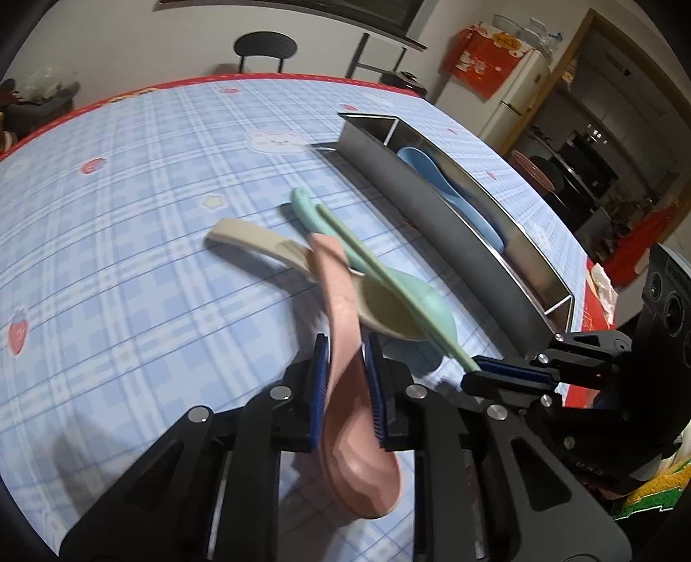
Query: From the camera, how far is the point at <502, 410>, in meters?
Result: 0.064
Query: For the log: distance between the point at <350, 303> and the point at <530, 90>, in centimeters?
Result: 213.2
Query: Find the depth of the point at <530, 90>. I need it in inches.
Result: 46.0
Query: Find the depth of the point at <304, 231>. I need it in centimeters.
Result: 17.6
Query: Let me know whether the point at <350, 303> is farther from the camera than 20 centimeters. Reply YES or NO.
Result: NO
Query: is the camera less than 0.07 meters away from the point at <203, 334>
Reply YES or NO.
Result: NO
